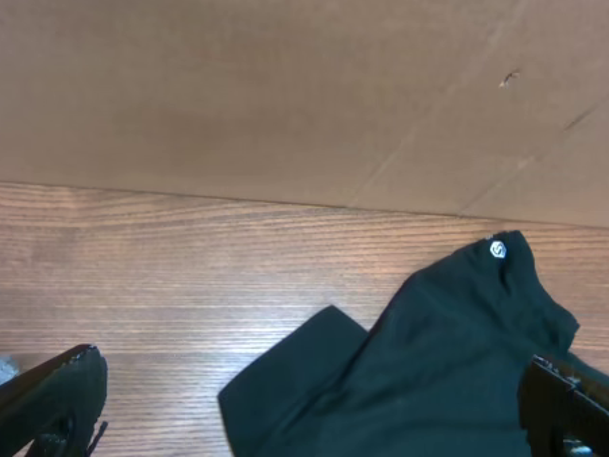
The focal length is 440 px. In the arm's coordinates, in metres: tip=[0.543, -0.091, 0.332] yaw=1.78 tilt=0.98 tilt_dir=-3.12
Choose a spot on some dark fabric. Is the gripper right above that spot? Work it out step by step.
Dark fabric: at (403, 390)
Going straight down, the gripper lands at: (212, 430)
Error right in the image ~ 0.183 m
Error up in the image ~ 0.039 m
Image right, in the arm's axes = (cos(yaw), sin(yaw)) = (cos(1.78), sin(1.78)) = (-0.208, 0.978)
Image up, in the arm's axes = (-sin(yaw), cos(yaw)) = (-0.978, -0.208)
Move = error right * image right + error up * image up = 0.183 * (-0.208, 0.978) + 0.039 * (-0.978, -0.208) = (-0.076, 0.171) m
Target = tip + move = (0.543, -0.091) + (-0.076, 0.171) = (0.467, 0.080) m
Length of the move = sqrt((-0.076)**2 + 0.171**2) = 0.187 m
Lined up (within 0.02 m)? 0.187 >= 0.02, so no
